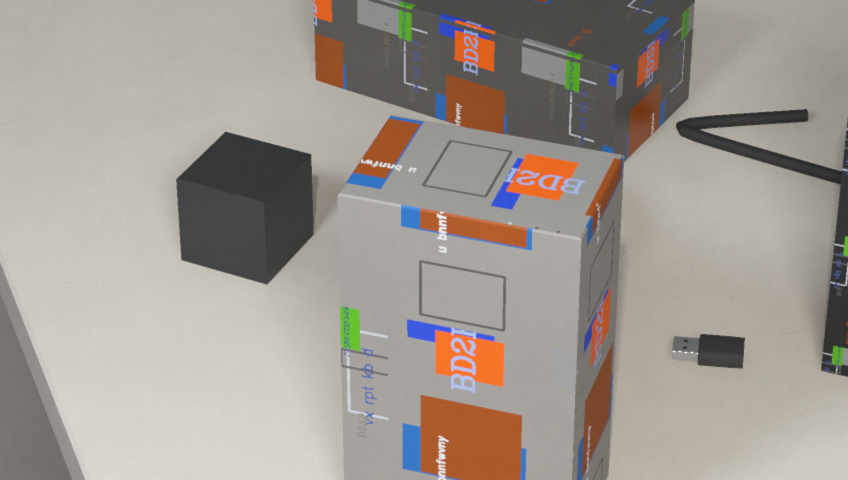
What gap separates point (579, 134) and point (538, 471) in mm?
312

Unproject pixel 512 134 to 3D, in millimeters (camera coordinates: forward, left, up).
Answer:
(1364, -46, 55)

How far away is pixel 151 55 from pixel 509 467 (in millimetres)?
460

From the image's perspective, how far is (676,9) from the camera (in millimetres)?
1357

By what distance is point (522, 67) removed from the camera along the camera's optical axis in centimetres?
133.8

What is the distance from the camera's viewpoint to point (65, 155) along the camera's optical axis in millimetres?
1358

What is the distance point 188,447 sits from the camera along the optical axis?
1.16 m

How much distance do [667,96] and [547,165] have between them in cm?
34.8

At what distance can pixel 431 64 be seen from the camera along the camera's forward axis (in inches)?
53.94

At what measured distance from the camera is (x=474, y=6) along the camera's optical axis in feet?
4.46

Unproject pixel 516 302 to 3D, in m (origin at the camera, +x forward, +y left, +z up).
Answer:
(1.024, -0.036, -0.025)

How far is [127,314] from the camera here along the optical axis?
1241 millimetres

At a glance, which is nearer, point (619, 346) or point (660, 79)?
point (619, 346)

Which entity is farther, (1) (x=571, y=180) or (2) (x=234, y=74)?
(2) (x=234, y=74)

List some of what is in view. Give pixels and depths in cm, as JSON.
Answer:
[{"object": "USB stick", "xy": [710, 350], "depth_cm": 120.3}, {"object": "box", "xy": [478, 306], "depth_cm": 103.1}]

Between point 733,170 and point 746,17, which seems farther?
point 746,17

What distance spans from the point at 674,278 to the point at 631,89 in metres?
0.12

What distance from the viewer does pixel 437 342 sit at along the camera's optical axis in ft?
3.44
